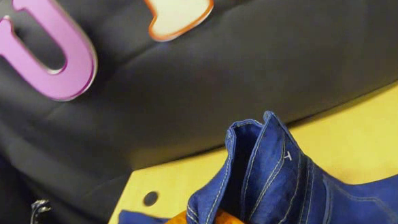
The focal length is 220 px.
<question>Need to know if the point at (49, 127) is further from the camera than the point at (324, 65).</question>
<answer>Yes.</answer>
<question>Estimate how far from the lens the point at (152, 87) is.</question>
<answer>Somewhere near 47.8 cm.</answer>
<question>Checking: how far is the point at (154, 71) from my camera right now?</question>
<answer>Its depth is about 44.9 cm.</answer>
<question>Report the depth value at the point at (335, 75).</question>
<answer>I'd estimate 41.7 cm.</answer>
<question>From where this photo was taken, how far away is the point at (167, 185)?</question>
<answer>Approximately 55.4 cm.</answer>
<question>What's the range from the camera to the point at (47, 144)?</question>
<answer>About 61.8 cm.</answer>
